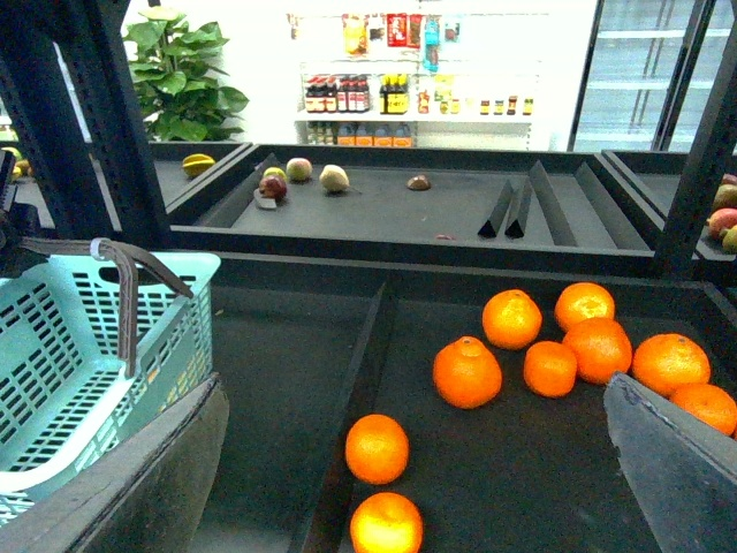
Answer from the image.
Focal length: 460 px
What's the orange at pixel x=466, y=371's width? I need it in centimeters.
The orange at pixel x=466, y=371: about 9.5 cm.
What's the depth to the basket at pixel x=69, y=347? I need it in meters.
Somewhere near 0.722 m.
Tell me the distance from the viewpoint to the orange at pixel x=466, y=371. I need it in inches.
Approximately 24.8 in.
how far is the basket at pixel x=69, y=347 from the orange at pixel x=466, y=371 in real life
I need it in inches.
About 24.3 in apart.
